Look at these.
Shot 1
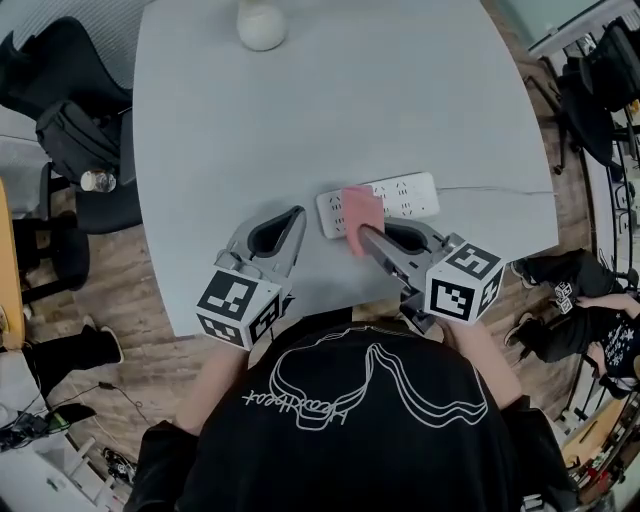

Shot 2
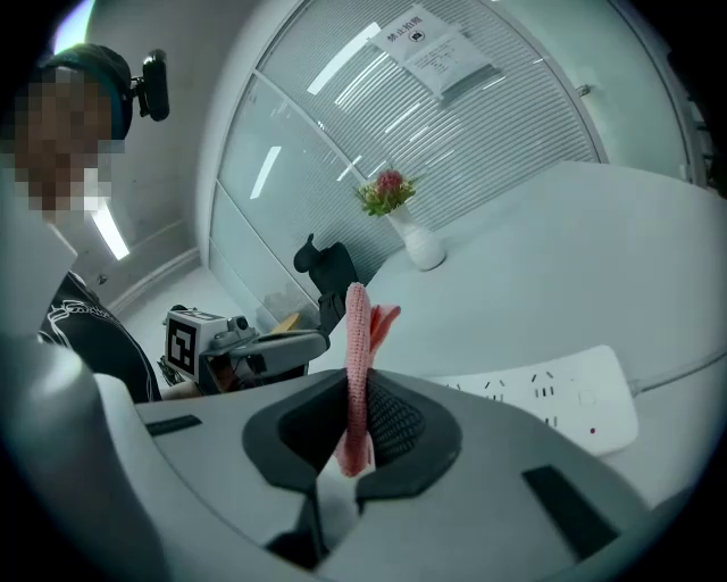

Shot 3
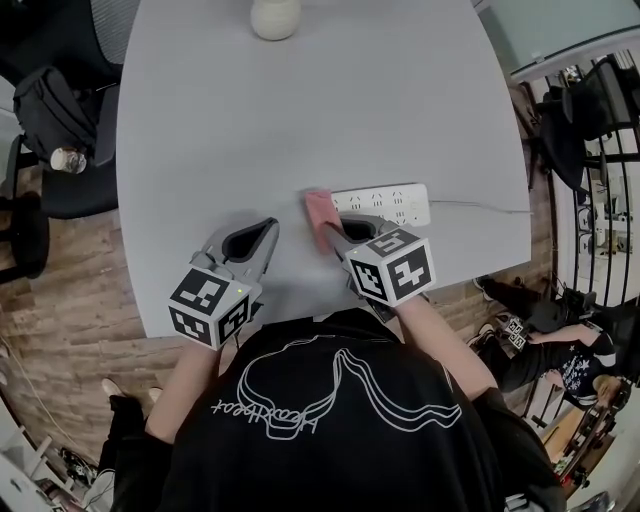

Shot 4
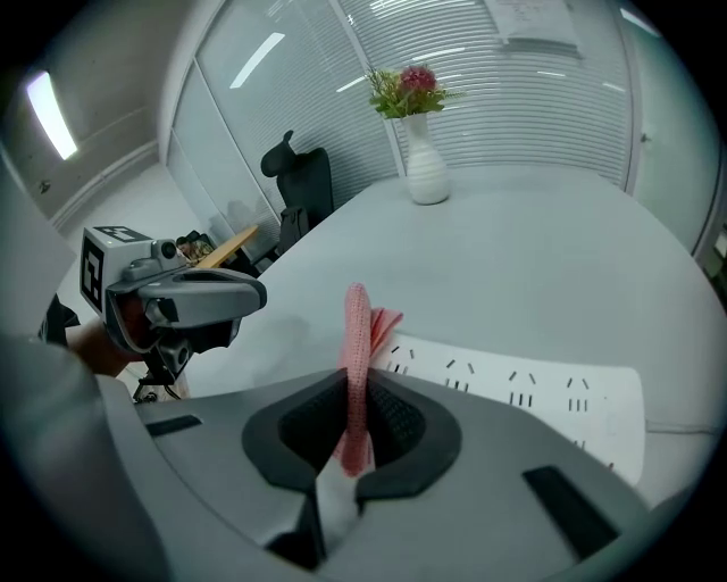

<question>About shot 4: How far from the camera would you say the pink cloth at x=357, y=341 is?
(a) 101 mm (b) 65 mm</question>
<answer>a</answer>
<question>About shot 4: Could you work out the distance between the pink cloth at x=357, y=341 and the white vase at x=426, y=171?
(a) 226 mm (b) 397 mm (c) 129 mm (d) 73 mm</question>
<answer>b</answer>
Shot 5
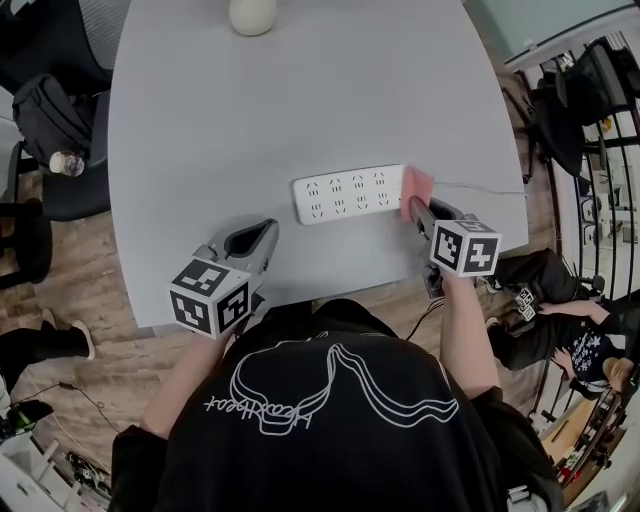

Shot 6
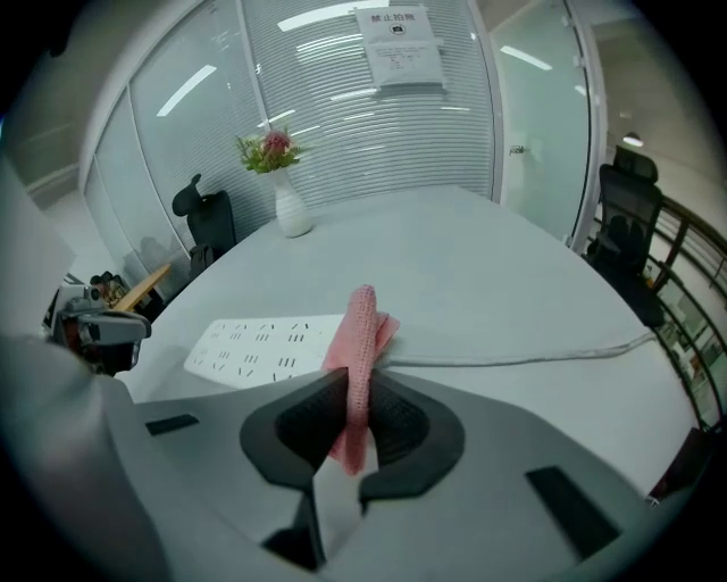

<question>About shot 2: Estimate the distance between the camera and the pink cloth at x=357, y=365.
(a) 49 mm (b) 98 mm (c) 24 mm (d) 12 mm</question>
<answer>b</answer>
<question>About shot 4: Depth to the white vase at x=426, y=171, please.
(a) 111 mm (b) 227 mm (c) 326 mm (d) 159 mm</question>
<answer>c</answer>
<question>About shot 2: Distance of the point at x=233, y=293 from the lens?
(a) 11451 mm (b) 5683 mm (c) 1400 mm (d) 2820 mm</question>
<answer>d</answer>
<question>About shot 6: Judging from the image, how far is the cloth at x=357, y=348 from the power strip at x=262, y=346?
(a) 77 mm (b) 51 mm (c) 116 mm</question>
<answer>c</answer>
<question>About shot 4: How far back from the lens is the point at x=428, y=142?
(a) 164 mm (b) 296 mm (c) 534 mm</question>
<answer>b</answer>
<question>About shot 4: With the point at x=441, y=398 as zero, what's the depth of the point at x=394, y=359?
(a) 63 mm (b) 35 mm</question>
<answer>a</answer>
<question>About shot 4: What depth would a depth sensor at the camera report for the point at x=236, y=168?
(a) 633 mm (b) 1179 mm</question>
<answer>b</answer>
